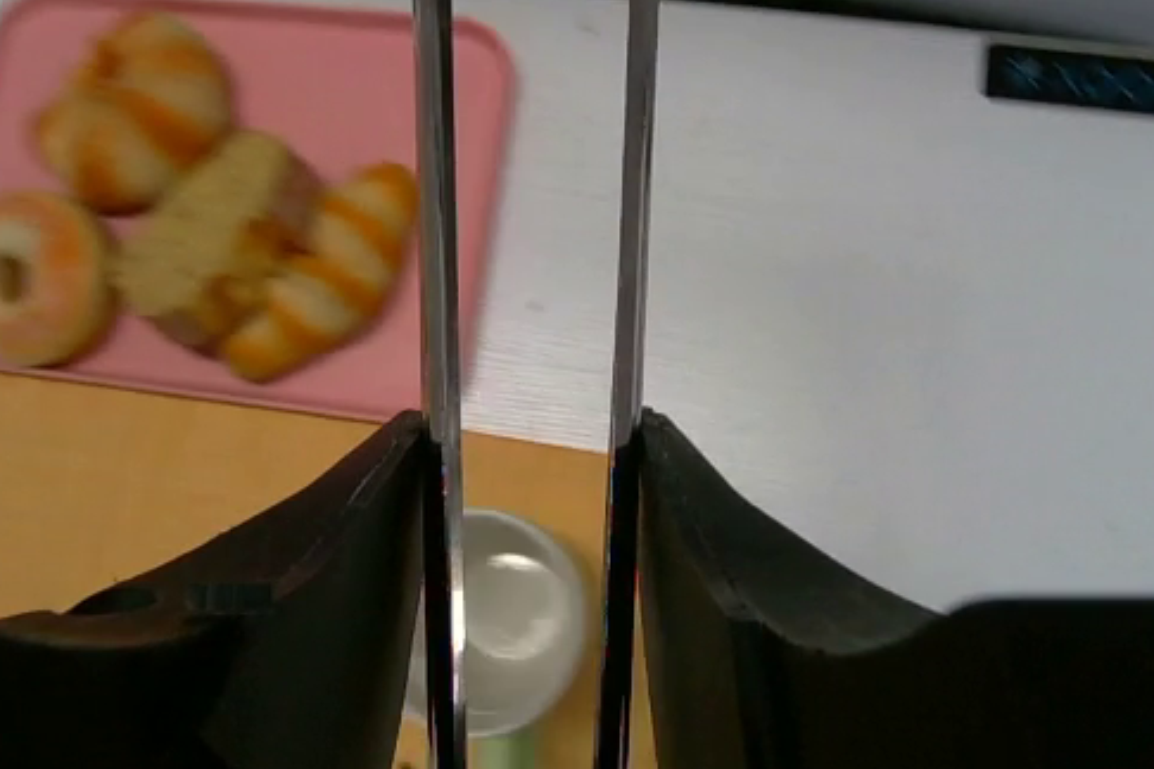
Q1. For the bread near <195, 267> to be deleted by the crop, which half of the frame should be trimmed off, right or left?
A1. left

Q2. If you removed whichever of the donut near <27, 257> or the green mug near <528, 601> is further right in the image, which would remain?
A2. the donut

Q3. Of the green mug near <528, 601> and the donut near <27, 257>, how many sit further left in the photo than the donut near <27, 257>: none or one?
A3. none

